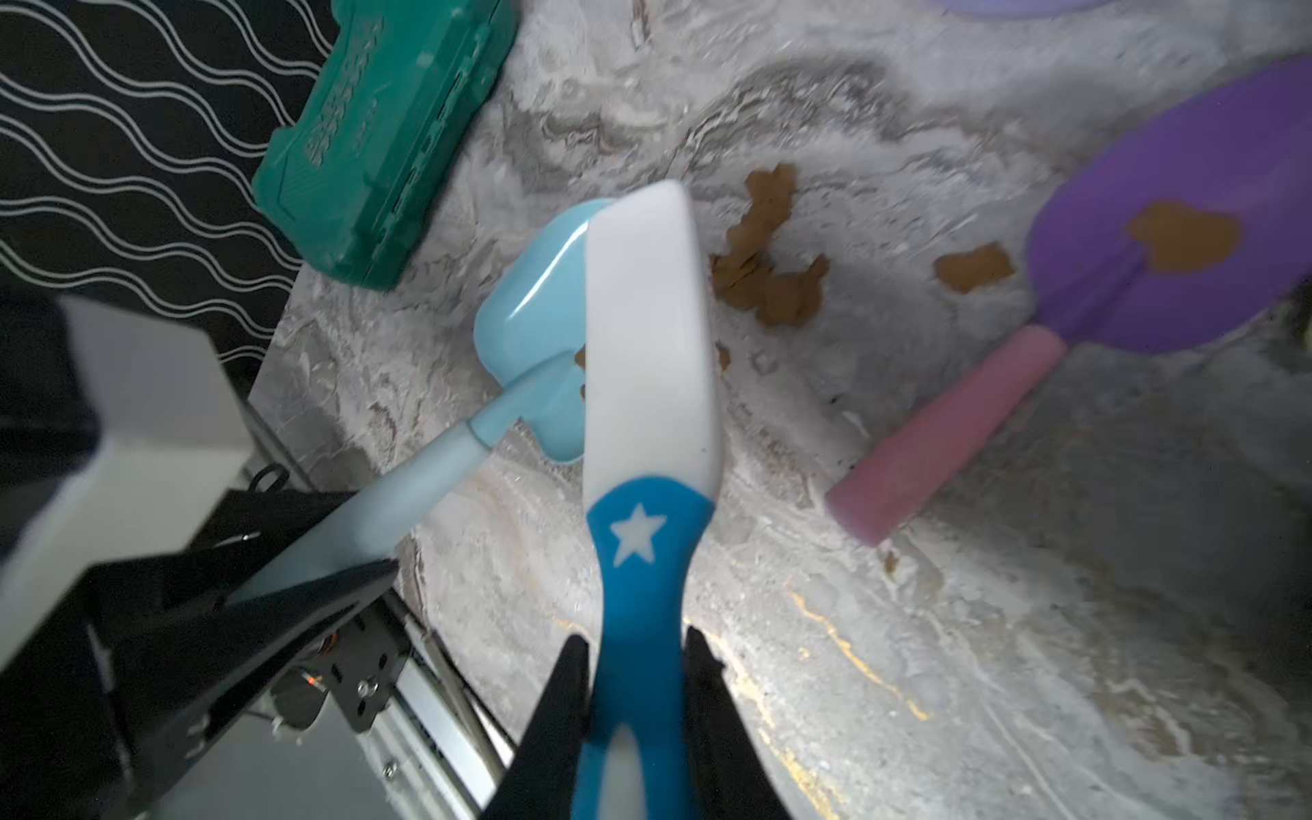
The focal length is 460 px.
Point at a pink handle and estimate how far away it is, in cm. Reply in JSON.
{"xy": [918, 459], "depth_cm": 17.3}
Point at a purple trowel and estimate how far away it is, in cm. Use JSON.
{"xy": [1095, 288], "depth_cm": 17.7}
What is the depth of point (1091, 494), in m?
0.172
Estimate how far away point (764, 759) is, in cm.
20.9
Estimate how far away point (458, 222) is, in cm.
36.2
